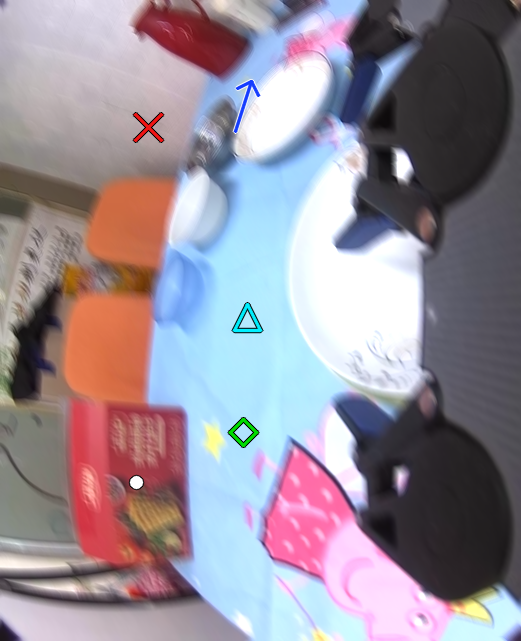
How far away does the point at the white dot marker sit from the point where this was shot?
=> About 29.8 cm.
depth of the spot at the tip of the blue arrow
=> About 44.5 cm.
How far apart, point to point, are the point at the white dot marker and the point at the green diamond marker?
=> About 16.8 cm.
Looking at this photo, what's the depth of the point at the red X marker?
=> About 89.1 cm.
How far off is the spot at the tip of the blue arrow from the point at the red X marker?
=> About 64.9 cm.
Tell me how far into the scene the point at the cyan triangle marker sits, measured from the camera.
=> About 30.6 cm.
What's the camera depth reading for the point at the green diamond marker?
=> About 27.5 cm.
